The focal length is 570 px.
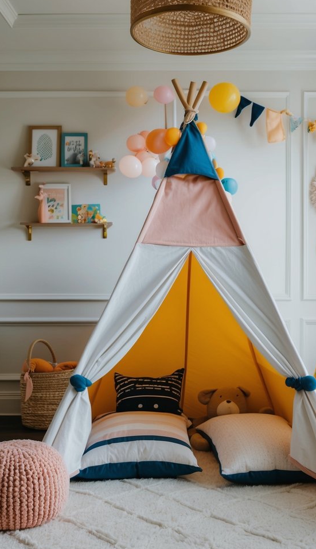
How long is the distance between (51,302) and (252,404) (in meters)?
1.61

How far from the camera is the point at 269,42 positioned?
3.88 m

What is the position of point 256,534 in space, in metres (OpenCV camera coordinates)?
(0.37, 0.98, 2.16)

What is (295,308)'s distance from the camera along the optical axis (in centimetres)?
408

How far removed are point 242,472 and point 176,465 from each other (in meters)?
0.30

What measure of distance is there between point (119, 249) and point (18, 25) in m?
1.61

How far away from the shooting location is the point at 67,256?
4.14 metres

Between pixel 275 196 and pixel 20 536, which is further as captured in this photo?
pixel 275 196

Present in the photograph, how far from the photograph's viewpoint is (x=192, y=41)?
2.63 m

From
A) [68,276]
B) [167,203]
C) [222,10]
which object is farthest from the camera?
[68,276]

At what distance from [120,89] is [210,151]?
87 centimetres

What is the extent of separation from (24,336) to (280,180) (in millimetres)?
2158

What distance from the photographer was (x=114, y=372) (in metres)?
3.54

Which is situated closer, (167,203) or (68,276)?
(167,203)

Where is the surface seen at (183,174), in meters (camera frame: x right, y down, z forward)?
(0.13, -0.50, 2.86)

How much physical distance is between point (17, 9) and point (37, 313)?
2.01 m

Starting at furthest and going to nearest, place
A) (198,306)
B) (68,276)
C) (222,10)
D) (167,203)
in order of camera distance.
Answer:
(68,276), (198,306), (167,203), (222,10)

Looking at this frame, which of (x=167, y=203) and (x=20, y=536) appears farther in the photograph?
(x=167, y=203)

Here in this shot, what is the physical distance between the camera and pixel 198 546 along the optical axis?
2.07 m

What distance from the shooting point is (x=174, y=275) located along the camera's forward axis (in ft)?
9.16

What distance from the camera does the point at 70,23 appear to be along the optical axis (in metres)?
3.69

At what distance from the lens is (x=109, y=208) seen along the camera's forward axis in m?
4.09

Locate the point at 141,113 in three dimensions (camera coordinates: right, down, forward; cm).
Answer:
(-12, -115, 409)
